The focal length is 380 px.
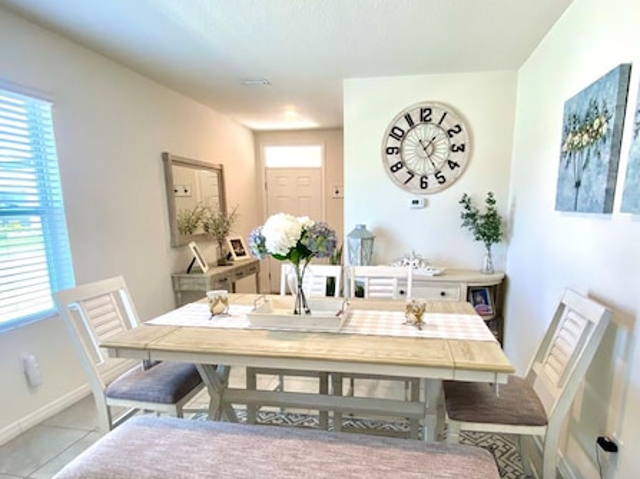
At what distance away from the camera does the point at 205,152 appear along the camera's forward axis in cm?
451

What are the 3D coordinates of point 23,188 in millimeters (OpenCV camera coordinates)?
(-1784, -288, 2530)

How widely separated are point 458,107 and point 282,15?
5.40 ft

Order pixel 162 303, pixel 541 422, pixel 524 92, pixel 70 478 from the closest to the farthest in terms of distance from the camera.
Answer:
pixel 70 478 → pixel 541 422 → pixel 524 92 → pixel 162 303

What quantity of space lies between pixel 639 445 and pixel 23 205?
335cm

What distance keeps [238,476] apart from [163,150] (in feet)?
10.9

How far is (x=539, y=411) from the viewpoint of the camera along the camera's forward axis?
56.3 inches

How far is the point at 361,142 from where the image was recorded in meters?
3.45

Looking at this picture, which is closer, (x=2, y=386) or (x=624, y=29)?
(x=624, y=29)

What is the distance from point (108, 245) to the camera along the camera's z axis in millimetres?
3099

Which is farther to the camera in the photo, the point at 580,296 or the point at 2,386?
the point at 2,386

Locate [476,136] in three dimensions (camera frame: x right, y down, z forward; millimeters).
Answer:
(1334, -853, 3182)

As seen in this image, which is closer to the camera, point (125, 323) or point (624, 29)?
point (624, 29)

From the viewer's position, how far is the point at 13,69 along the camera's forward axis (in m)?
2.51

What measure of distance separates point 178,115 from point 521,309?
143 inches

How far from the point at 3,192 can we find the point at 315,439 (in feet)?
7.68

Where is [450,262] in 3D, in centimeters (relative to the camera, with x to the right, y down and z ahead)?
(120, 22, 332)

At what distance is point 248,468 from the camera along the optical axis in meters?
1.14

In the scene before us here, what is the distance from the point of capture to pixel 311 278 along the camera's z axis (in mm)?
2506

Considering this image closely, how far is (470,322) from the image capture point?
5.67 feet

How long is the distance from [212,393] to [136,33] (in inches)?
89.8

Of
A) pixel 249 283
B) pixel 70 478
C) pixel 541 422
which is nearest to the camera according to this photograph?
pixel 70 478

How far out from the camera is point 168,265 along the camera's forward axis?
382cm
